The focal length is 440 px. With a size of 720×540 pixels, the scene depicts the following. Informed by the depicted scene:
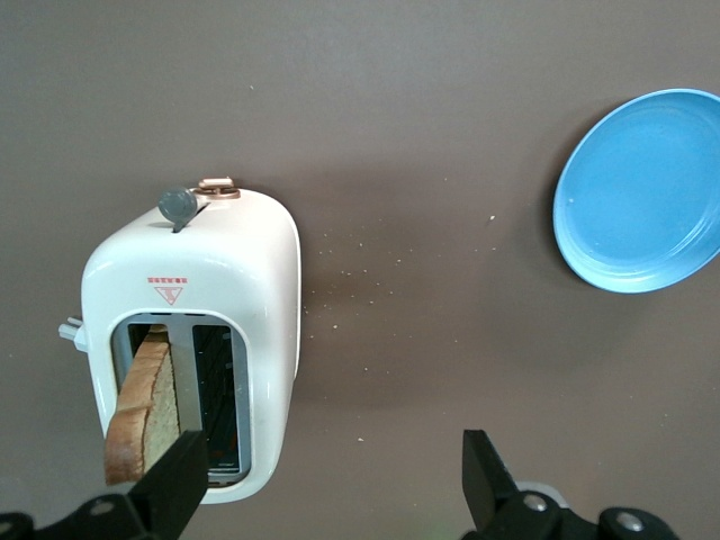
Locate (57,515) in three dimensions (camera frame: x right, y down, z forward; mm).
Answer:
(-381, 300, 539)

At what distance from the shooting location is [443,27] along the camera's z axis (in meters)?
0.376

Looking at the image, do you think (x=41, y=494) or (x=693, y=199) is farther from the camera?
(x=41, y=494)

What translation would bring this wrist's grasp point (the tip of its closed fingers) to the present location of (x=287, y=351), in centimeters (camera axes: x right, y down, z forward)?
(-4.8, -0.4, 16.8)

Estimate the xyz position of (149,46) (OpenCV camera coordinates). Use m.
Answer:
(-0.182, -0.193, 0.365)

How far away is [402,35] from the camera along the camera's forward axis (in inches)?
14.80

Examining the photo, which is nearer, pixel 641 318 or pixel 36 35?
pixel 36 35

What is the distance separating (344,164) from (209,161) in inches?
4.91

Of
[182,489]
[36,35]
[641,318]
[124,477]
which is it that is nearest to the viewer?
[182,489]

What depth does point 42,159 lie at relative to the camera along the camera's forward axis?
390 mm

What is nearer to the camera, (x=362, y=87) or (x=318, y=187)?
(x=362, y=87)

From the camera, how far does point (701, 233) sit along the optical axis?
0.446 m

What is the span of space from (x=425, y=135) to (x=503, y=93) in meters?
0.079

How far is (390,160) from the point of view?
413mm

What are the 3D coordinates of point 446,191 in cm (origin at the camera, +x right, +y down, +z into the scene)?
(8.1, -8.1, 42.7)

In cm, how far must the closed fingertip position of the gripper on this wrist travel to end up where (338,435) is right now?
38.4

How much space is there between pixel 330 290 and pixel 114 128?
0.249m

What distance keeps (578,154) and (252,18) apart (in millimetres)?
318

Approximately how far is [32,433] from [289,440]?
11.46 inches

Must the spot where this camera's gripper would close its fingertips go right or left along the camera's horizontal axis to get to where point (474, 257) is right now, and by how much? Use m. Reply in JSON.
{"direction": "right", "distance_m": 0.125}

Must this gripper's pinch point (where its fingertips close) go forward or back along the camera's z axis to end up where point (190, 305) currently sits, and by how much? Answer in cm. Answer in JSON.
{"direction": "forward", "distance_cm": 11.1}

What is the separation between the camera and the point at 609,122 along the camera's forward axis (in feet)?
1.313

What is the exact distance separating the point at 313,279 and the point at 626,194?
1.072 ft

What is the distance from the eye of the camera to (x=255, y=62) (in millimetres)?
375

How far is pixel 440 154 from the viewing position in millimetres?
414

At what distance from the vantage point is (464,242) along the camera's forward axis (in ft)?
1.466

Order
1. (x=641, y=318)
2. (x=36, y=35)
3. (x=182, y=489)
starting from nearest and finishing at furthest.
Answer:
(x=182, y=489), (x=36, y=35), (x=641, y=318)
